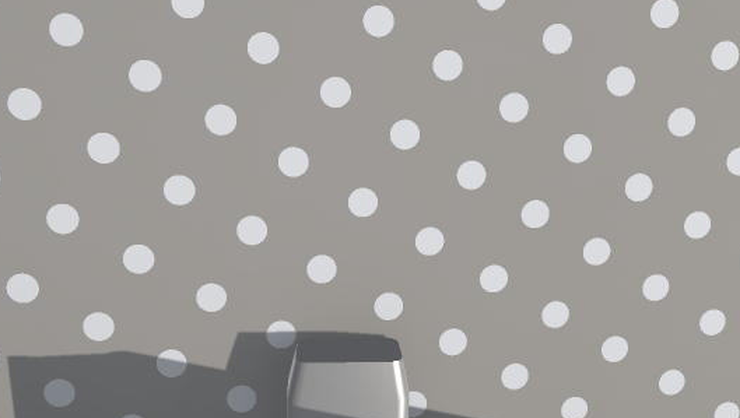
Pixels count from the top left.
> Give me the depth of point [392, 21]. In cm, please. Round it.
10 cm
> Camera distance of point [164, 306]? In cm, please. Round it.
11 cm
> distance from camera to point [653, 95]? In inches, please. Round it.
4 in
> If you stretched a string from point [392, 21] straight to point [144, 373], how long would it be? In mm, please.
68 mm
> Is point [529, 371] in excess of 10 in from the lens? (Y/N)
N
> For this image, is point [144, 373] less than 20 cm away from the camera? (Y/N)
Y
